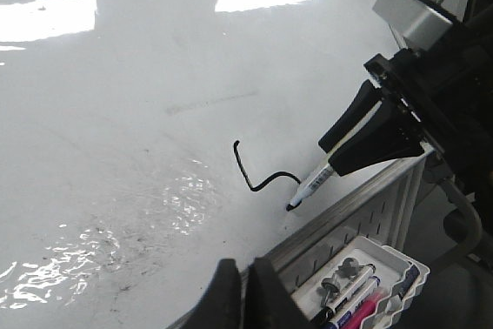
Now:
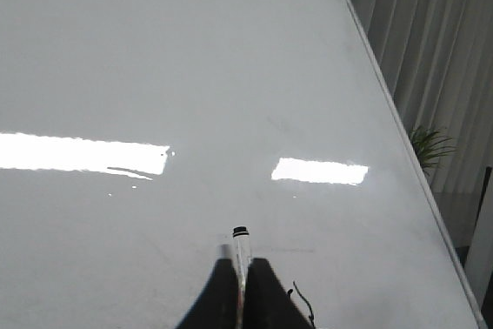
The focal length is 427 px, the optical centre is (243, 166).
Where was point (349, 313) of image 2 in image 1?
[304, 150]
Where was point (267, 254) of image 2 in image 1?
[203, 109]
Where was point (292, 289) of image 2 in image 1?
[238, 140]
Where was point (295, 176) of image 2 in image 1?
[223, 8]
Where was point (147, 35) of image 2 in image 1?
out of view
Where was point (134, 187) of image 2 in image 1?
[1, 64]
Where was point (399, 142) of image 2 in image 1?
out of view
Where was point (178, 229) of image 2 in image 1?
[81, 105]
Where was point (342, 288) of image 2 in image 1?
[293, 126]
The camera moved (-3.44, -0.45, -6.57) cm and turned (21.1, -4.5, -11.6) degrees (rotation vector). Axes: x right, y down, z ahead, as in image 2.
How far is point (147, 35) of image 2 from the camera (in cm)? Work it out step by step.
In image 1: out of view, so can't triangulate
Depth: about 45.4 cm
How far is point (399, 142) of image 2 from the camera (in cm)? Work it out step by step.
In image 1: out of view, so can't triangulate
Depth: about 74.5 cm
